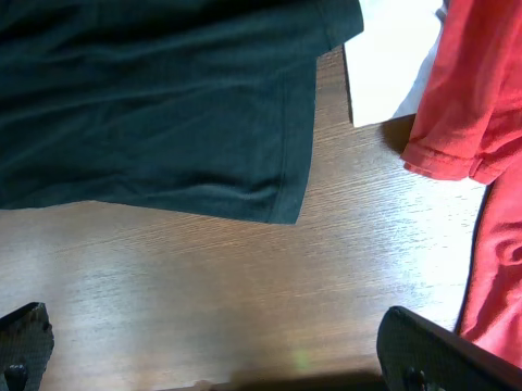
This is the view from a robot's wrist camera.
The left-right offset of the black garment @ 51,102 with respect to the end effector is one hundred thirty-nine millimetres left.
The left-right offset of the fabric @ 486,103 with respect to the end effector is one hundred seventy-one millimetres right.
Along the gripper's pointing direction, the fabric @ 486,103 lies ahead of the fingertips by one hundred fifty-four millimetres.
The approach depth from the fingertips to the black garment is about two hundred twenty-nine millimetres.
